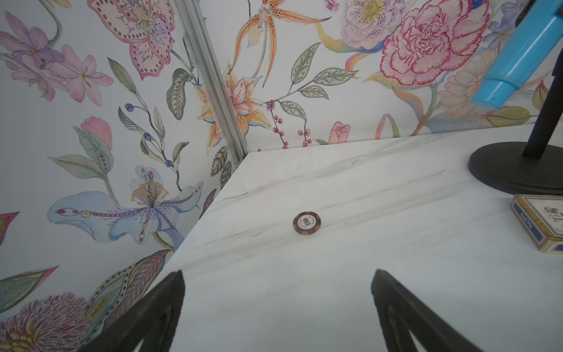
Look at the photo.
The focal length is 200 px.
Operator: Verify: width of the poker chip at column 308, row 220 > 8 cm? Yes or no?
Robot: no
